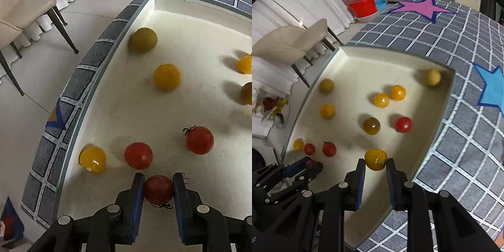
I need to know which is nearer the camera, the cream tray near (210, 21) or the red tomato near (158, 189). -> The red tomato
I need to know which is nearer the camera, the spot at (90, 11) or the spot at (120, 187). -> The spot at (120, 187)
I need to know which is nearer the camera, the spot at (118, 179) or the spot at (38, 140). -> The spot at (118, 179)
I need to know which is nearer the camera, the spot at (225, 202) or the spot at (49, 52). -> The spot at (225, 202)
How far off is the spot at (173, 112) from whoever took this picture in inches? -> 5.4 inches
